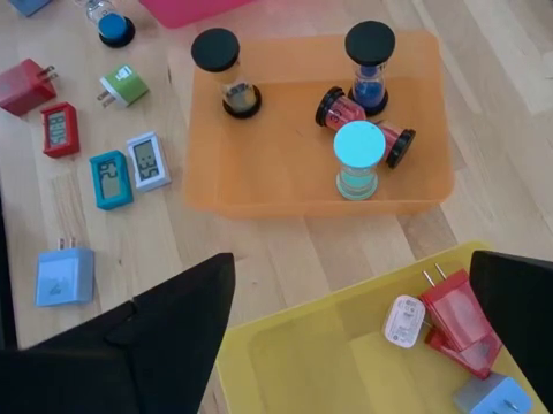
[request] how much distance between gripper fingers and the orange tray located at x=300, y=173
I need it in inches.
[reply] 12.5 inches
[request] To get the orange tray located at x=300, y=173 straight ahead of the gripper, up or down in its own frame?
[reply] down
